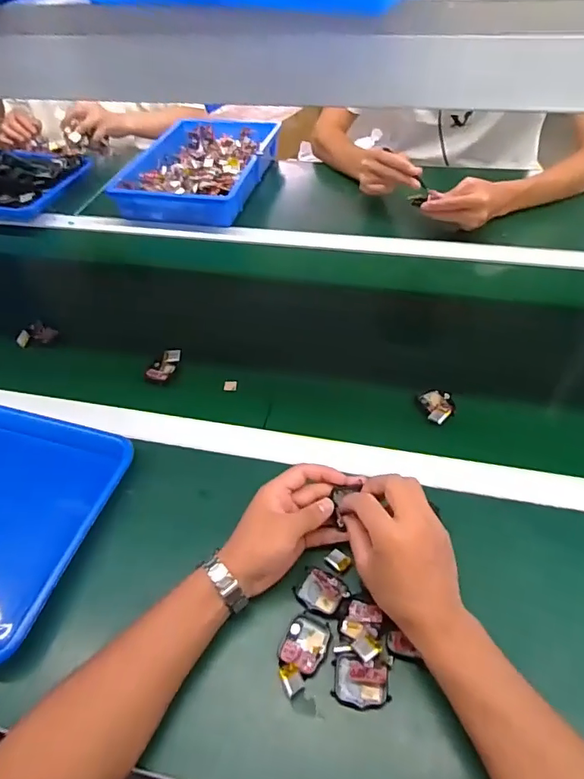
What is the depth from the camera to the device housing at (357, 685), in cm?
42.0
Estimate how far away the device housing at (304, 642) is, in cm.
44.2
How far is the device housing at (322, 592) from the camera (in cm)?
46.9
